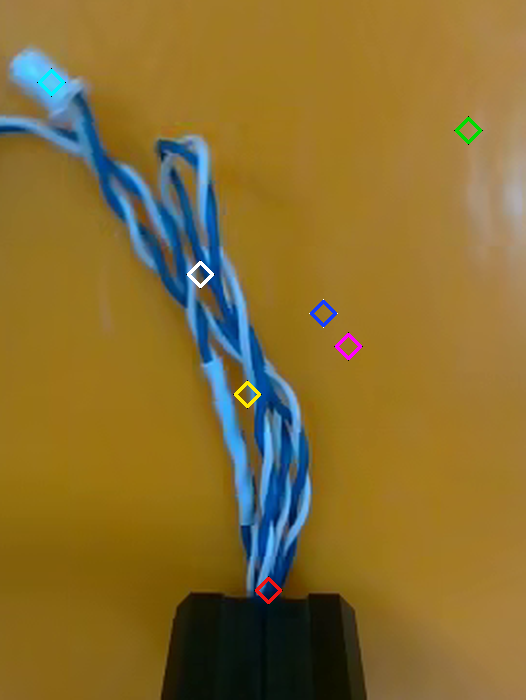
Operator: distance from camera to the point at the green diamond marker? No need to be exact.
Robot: 10cm
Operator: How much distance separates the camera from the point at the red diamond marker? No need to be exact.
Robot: 11cm
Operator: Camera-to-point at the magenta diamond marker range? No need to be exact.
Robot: 10cm
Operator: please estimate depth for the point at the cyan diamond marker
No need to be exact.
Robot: 10cm
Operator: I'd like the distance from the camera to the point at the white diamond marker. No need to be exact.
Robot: 10cm
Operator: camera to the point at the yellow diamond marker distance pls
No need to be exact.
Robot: 11cm
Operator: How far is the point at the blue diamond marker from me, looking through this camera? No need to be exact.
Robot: 10cm
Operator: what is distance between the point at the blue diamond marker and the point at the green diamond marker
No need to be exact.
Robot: 3cm
